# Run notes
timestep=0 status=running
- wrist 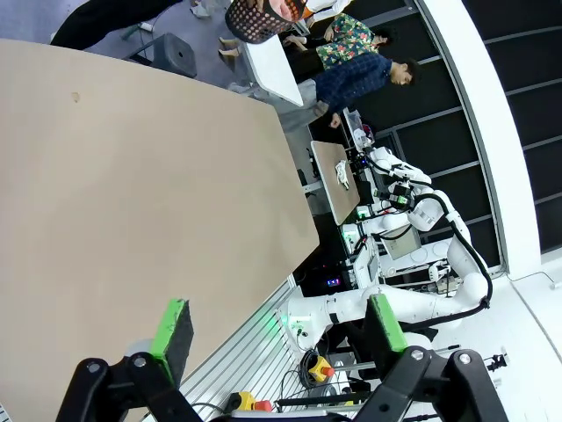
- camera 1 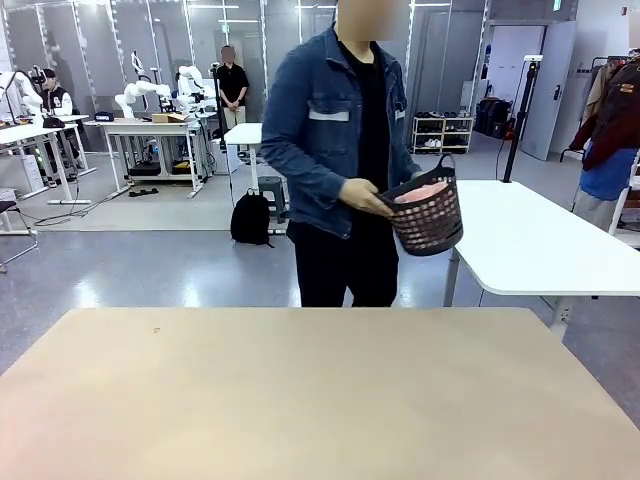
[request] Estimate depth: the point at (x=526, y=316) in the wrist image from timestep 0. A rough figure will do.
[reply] ~9 ft
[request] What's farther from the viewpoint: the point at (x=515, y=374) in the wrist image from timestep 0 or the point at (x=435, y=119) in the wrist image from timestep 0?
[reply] the point at (x=435, y=119) in the wrist image from timestep 0
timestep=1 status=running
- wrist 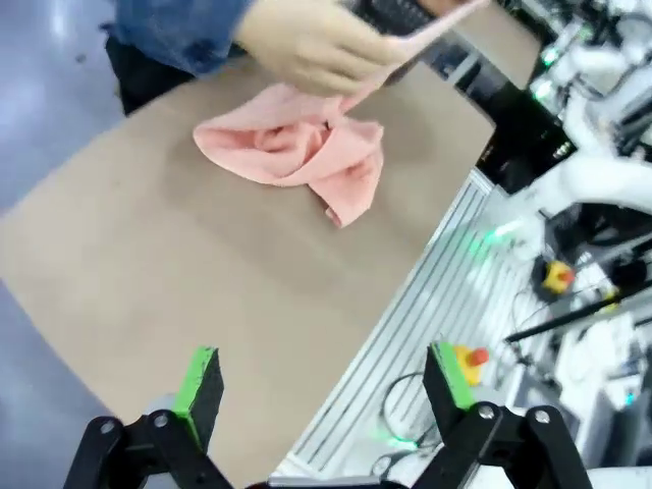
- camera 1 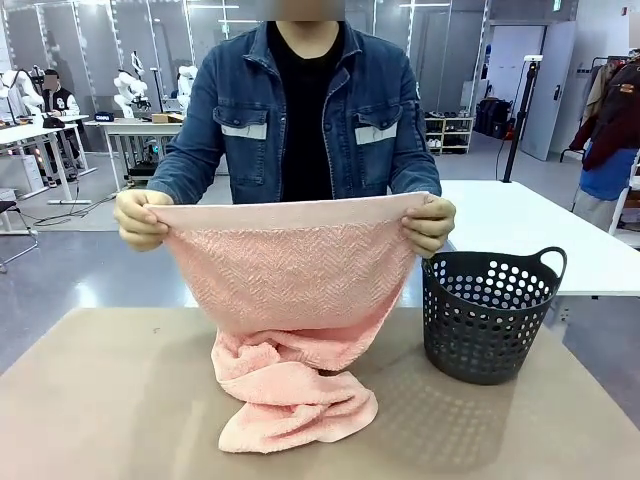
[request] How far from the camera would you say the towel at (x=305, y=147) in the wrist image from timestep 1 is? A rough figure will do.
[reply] ~2 ft
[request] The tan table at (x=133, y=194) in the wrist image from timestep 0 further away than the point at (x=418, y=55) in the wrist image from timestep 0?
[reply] no
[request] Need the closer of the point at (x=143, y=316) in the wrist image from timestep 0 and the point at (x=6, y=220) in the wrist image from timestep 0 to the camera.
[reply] the point at (x=6, y=220) in the wrist image from timestep 0
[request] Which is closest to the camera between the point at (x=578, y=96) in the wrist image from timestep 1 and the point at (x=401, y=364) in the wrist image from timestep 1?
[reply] the point at (x=401, y=364) in the wrist image from timestep 1
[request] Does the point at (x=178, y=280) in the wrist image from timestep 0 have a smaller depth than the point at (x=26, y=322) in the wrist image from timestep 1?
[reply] yes
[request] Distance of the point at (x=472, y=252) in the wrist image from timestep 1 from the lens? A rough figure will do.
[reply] ~3 ft
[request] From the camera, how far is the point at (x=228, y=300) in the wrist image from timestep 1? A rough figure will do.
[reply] ~2 ft
